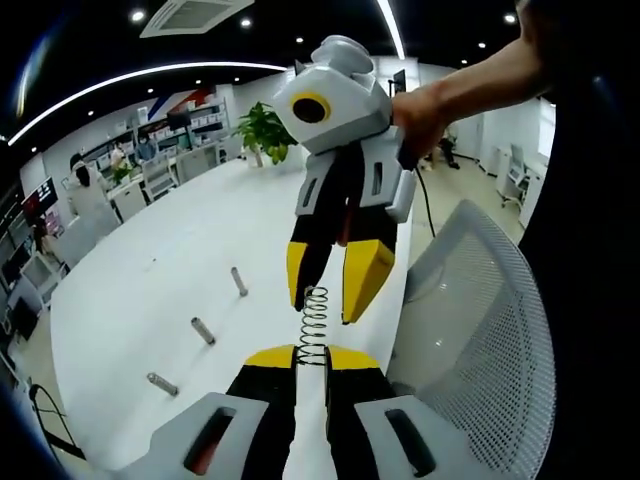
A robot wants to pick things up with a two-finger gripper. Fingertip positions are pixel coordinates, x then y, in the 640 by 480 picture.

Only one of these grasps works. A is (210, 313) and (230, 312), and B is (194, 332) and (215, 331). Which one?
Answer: B

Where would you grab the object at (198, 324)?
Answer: [[195, 340], [213, 324]]

